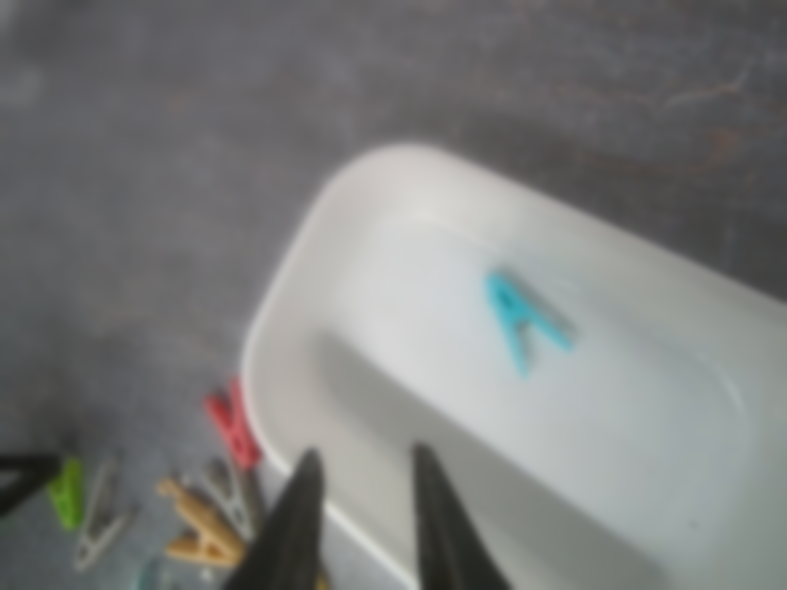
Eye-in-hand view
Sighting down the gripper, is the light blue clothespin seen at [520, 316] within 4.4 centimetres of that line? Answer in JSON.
{"value": false}
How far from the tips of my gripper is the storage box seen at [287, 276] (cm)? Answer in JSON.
{"value_cm": 10.3}
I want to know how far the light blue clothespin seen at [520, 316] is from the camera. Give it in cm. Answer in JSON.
{"value_cm": 19.1}
